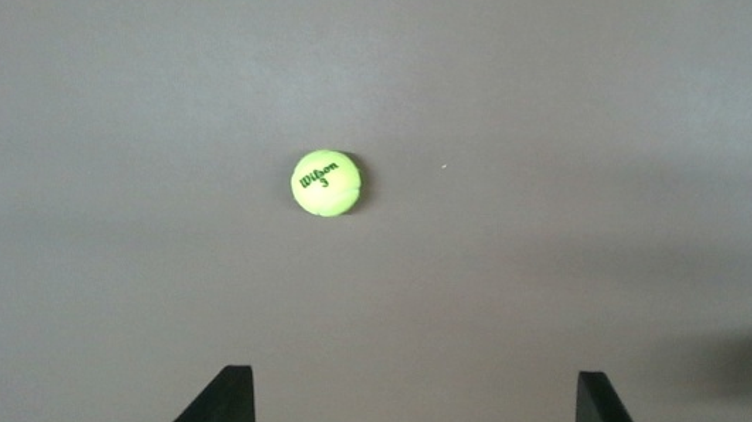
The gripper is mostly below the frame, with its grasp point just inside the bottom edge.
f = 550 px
1. Estimate the sideways and vertical offset of the ball from the gripper's line of sight. In mm, please.
left by 115 / up by 45
2. The ball is how far from the camera in mm? Just the number.
543
